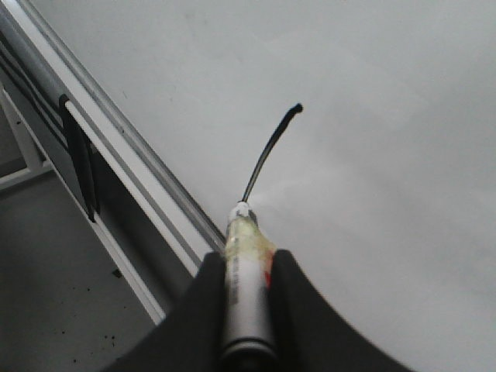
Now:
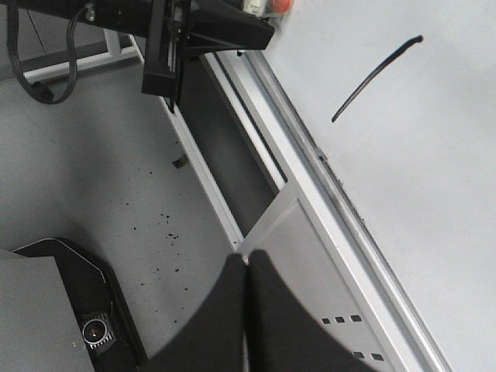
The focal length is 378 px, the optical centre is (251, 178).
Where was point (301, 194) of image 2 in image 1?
hidden
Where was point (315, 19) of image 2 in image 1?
[191, 104]
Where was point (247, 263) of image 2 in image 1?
on the gripper
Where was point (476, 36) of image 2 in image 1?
[359, 93]
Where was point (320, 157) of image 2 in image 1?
hidden
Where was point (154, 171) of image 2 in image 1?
[92, 286]
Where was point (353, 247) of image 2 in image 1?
hidden
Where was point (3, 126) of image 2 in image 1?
out of view
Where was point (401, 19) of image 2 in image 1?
[274, 89]
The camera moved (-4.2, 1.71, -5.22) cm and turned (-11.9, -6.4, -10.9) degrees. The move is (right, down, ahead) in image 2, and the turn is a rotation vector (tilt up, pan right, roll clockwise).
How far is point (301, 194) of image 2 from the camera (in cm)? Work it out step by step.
Match in image 1: hidden, so can't triangulate
Depth ≈ 36.8 cm
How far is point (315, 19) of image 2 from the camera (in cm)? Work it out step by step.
Match in image 1: (191, 104)
Lens distortion: small
Corrected for the turn = (191, 104) rotated by (11.9, 6.4, 10.9) degrees = (255, 12)
Disparity in x = 255 - 315 = -60 px
Pixels from centre = 255 - 251 = 4 px
Depth = (focal length * move right - pixels from centre * move ahead) / disparity = (378 * (-4.2) - 4 * (-5.22)) / (-60) = (-1587.6 - (-20.88)) / (-60) = -1566.72 / (-60) = 26.1 cm
